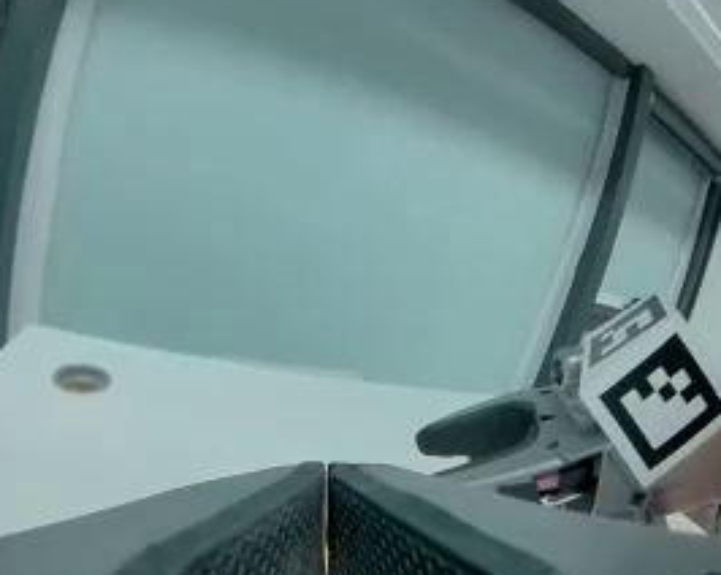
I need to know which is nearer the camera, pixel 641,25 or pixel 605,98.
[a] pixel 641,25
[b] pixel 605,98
a
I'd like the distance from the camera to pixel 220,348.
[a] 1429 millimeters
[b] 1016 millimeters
b
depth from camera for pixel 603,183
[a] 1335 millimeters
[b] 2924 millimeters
a
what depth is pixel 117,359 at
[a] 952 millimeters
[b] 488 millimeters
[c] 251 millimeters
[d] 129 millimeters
b
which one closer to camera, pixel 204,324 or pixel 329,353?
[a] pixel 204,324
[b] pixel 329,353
a
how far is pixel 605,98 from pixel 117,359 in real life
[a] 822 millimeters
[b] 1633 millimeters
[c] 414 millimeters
b
